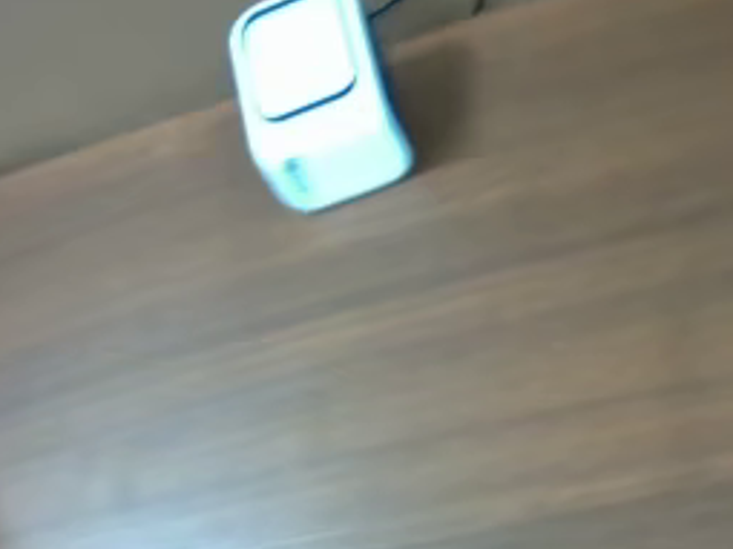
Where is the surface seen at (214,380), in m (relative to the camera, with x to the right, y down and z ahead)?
(-0.090, 0.066, 0.597)

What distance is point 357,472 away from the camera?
0.510 meters

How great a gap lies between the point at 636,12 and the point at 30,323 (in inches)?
18.71

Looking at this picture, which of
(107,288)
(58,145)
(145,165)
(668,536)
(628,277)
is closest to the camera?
(668,536)

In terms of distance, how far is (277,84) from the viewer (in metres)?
0.610

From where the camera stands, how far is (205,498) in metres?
0.549

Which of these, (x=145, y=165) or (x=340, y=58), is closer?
(x=340, y=58)

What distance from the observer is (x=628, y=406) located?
0.456 meters

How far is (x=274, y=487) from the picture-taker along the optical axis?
1.743ft

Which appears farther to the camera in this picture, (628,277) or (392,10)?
(392,10)

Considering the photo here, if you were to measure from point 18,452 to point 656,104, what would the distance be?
1.513 feet

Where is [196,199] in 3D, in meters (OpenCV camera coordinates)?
(-0.117, -0.053, 0.702)

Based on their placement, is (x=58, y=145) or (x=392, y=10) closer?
(x=392, y=10)

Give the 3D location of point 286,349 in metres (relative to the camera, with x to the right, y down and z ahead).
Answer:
(-0.046, 0.046, 0.583)

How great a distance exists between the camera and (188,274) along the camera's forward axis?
0.663 meters

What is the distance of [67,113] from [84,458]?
1.022 ft

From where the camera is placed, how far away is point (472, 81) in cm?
64.1

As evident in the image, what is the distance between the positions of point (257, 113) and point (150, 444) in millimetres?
214

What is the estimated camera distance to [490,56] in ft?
2.126

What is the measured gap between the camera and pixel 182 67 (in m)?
0.751

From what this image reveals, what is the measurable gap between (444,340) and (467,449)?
0.236 ft

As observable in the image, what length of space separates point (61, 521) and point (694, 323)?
39.0 centimetres

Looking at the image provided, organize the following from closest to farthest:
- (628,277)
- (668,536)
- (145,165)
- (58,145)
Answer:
(668,536) < (628,277) < (145,165) < (58,145)
